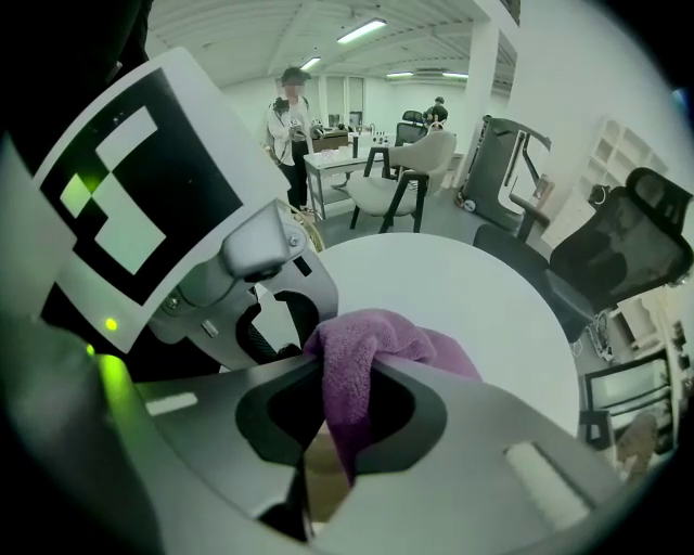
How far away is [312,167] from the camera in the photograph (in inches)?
49.83

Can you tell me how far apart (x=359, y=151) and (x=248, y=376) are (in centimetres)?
176.5

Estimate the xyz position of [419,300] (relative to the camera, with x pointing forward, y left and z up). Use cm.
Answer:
(20.6, -9.8, -4.0)

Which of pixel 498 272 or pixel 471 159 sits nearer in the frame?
pixel 498 272

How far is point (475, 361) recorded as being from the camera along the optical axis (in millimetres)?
149

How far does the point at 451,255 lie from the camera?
25.3cm

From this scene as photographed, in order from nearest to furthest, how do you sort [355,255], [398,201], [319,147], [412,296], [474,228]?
[412,296] → [355,255] → [398,201] → [474,228] → [319,147]

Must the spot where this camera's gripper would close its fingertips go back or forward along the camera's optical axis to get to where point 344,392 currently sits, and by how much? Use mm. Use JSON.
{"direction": "back", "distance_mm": 34}

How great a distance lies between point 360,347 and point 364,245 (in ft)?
0.685

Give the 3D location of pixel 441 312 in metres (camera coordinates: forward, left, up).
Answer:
(0.192, -0.125, -0.055)

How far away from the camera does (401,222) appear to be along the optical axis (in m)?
1.438

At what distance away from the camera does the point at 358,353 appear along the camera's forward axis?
83 mm

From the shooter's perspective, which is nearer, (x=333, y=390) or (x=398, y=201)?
(x=333, y=390)

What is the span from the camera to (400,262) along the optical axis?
24.8 cm

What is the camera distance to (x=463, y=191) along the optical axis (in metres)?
1.651

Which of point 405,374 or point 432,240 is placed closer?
point 405,374

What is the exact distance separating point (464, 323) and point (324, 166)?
141.9 cm

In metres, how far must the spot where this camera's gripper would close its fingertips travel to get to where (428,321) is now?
0.137

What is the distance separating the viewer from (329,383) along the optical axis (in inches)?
2.98

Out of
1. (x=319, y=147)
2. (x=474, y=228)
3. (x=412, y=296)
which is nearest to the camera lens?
(x=412, y=296)

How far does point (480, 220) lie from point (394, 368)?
225.0 cm

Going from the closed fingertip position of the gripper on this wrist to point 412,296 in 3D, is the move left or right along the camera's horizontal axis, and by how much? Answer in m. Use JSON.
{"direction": "right", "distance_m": 0.097}

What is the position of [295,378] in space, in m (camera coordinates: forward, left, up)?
(0.068, 0.024, -0.051)

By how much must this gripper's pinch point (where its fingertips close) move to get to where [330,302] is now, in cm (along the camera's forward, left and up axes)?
(0.6, 0.4, 3.1)

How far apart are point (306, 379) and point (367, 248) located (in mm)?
226

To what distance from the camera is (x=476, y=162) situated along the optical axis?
1328mm

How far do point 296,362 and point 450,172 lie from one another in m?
2.890
